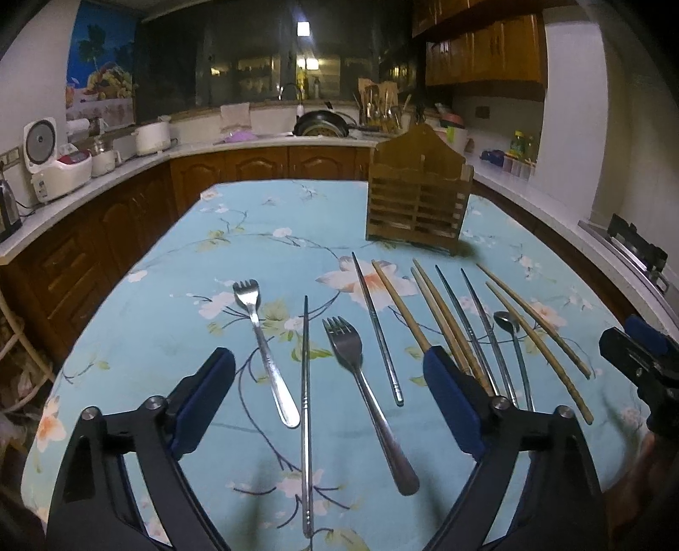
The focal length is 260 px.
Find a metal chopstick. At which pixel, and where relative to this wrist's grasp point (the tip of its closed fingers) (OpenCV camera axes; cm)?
(307,416), offset (-1.4, 6.3, 3.7)

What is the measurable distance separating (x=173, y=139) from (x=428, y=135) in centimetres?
194.1

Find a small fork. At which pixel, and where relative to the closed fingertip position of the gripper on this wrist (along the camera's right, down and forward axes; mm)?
(263, 339), offset (-56, 20, 95)

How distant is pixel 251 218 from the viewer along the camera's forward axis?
450mm

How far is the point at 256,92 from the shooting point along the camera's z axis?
5.164ft

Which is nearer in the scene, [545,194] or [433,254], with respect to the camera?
[433,254]

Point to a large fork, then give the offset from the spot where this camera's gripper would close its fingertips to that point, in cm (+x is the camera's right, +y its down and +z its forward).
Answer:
(365, 394), offset (2.9, 5.3, 5.3)

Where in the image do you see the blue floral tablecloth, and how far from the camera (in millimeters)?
(238, 237), 387 millimeters

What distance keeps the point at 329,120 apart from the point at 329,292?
132.3 cm

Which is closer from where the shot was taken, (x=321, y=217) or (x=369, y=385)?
(x=369, y=385)

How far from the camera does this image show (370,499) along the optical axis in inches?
4.59

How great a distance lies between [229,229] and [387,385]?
34.6cm

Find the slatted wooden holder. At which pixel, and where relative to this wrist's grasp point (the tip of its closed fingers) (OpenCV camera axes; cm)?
[418,204], offset (12.8, -13.9, 21.0)

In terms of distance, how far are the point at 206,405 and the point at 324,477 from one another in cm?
10.5

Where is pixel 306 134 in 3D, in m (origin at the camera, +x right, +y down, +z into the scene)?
(-0.116, -0.804, 1.305)

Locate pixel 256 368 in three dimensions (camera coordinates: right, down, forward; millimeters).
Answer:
(-57, 73, 199)

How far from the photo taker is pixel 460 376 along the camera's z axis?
0.079 meters

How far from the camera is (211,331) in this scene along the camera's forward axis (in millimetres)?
228

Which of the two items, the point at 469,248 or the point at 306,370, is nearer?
the point at 306,370

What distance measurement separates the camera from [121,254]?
0.884 metres

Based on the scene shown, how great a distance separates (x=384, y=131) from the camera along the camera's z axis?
151.8 cm

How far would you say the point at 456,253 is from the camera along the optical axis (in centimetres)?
36.9

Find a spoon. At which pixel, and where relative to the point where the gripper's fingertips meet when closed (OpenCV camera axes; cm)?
(520, 359), offset (19.4, 4.6, 7.0)
